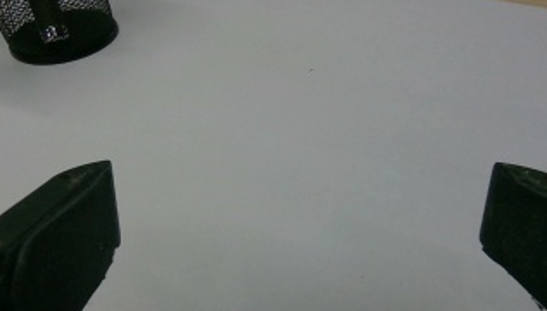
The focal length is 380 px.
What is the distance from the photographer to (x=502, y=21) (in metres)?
0.305

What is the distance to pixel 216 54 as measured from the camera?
0.278 m

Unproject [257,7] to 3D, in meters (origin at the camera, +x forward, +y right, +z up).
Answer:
(0.334, -0.014, 0.132)

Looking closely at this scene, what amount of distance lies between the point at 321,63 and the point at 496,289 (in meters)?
0.175

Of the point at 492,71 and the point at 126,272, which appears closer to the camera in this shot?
the point at 126,272

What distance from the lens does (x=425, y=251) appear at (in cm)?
16.1

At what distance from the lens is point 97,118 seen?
22.7cm

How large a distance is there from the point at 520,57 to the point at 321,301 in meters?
0.235

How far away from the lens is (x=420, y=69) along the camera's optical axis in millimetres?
259

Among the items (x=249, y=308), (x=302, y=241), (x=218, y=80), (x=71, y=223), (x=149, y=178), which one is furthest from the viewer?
(x=218, y=80)

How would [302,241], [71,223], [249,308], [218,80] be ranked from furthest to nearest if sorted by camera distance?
1. [218,80]
2. [302,241]
3. [249,308]
4. [71,223]

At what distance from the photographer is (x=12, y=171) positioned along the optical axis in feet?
0.642

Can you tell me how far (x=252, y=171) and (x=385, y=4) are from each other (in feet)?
0.746

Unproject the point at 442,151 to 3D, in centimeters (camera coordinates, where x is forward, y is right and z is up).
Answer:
(20.3, 9.1, 0.2)

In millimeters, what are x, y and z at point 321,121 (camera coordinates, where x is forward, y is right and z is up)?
(222, 28, 20)

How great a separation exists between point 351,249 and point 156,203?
0.094m

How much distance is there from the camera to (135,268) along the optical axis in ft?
0.514

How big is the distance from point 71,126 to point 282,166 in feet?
0.427

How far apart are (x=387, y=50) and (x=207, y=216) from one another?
187 mm

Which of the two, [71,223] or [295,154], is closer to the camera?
[71,223]

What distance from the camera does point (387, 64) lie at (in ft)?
0.868

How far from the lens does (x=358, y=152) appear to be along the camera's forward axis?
0.203 metres
